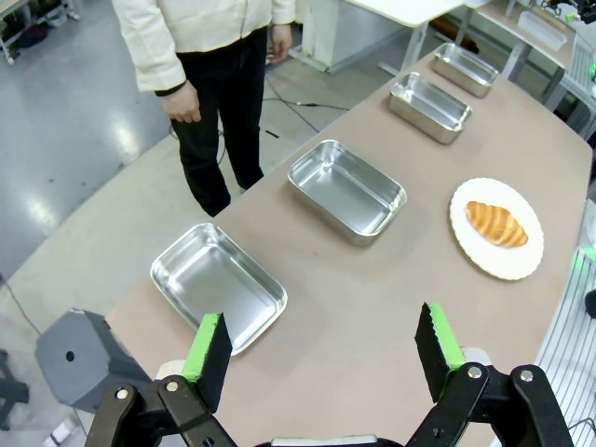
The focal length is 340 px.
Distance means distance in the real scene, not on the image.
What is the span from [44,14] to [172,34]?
12.883 feet

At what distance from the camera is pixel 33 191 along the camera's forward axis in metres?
1.635

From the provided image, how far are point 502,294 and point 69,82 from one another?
3.078 metres

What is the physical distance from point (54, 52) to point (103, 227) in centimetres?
246.6

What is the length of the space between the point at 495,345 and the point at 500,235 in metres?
0.199

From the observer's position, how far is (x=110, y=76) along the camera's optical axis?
7.086 feet

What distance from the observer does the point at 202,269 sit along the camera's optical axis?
51.5 cm

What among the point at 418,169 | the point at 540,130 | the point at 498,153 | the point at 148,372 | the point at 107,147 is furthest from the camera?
the point at 107,147

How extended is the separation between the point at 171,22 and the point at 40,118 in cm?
216.7

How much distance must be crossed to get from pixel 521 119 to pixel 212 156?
101.6 centimetres

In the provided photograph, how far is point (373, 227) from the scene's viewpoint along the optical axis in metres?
0.572

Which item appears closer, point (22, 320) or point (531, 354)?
point (531, 354)

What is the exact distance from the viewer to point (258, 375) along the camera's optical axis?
446 mm

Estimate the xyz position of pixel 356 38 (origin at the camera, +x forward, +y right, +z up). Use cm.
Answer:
(209.4, 41.0, 133.4)

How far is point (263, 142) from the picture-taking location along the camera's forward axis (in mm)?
1843

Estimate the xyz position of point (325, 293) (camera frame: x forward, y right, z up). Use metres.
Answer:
(0.512, 0.042, -0.100)

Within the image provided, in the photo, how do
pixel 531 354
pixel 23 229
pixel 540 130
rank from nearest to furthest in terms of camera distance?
pixel 531 354, pixel 540 130, pixel 23 229

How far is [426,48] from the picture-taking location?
252.2 cm

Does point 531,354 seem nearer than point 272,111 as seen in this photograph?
Yes

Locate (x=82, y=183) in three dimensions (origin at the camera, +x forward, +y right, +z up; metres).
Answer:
(1.675, -1.251, 0.259)

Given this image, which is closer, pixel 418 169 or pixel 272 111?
pixel 418 169

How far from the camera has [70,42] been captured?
2.516 metres

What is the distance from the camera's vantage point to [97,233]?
1537 millimetres
